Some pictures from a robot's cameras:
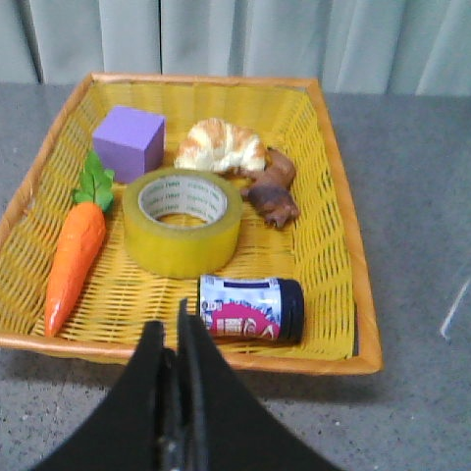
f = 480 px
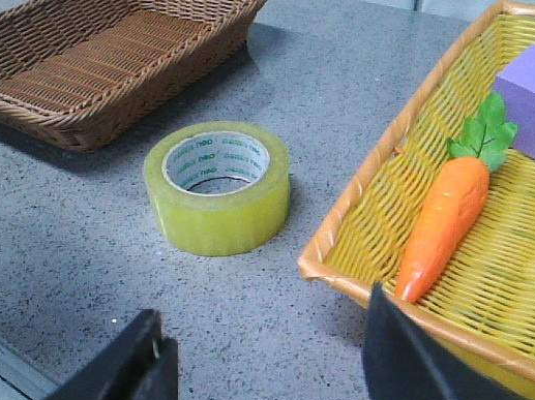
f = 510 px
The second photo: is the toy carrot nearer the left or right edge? Right
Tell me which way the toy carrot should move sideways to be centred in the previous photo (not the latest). Right
